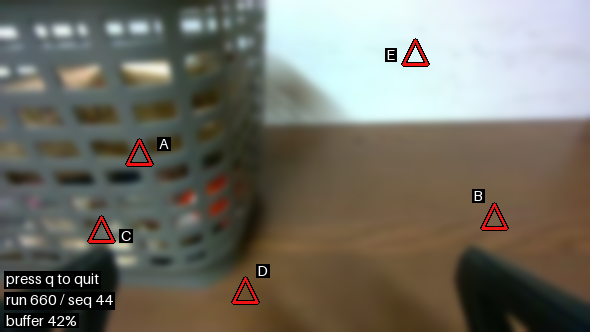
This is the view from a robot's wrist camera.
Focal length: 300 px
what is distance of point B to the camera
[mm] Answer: 363 millimeters
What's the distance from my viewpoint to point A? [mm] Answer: 187 millimeters
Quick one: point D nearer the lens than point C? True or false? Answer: False
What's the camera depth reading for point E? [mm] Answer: 550 millimeters
